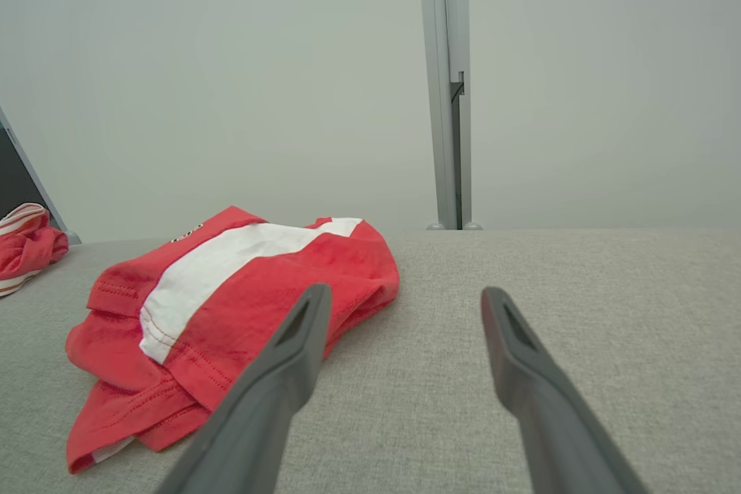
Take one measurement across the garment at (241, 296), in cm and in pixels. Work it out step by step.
Physical size ≈ 22.2 cm
Opposite edges: (97, 381), (367, 224)
Size in the image = sqrt((367 - 97)^2 + (381 - 224)^2) = 312 px
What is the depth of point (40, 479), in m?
0.20
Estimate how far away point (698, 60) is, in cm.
51.5
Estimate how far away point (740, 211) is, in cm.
60.2
